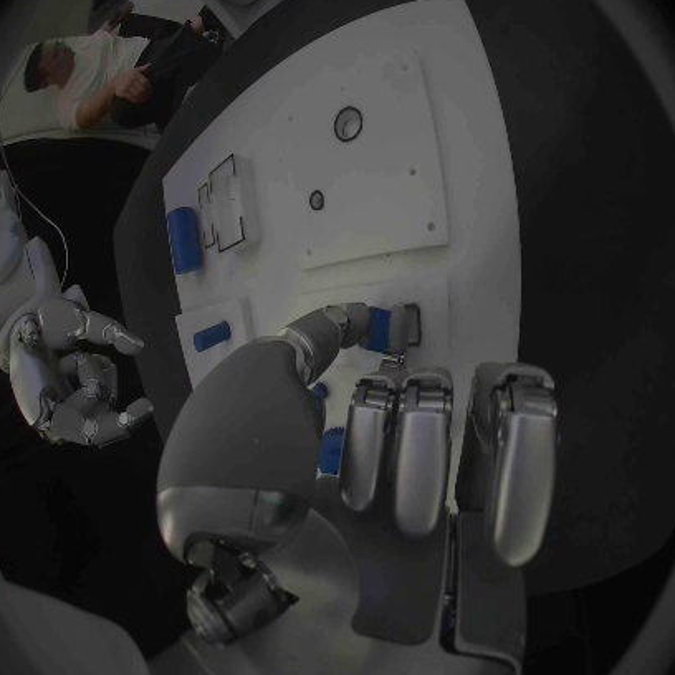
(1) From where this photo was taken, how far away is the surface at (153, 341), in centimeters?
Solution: Approx. 37.6 cm
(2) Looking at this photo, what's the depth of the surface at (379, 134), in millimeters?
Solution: Approx. 128 mm
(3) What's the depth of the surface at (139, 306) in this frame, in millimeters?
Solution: Approx. 380 mm
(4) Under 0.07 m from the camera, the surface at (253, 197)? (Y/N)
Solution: N
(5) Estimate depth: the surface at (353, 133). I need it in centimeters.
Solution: Approx. 13.9 cm
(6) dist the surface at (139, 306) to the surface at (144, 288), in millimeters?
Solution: Approx. 62 mm
